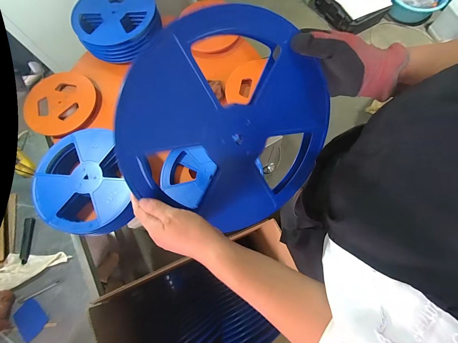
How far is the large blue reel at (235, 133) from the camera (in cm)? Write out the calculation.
Endpoints: (225, 4), (225, 233)
True size ≈ 33.6 cm
Size in the image = 233 − 4 = 229 px
Focal length ≈ 230 px
Depth = focal length × true size / size in the image = 230 × 33.6 / 229 = 33.7 cm
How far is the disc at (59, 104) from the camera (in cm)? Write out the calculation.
Endpoints: (23, 104), (95, 104)
True size ≈ 27.7 cm
Size in the image = 95 − 23 = 72 px
Depth = focal length × true size / size in the image = 230 × 27.7 / 72 = 88.5 cm
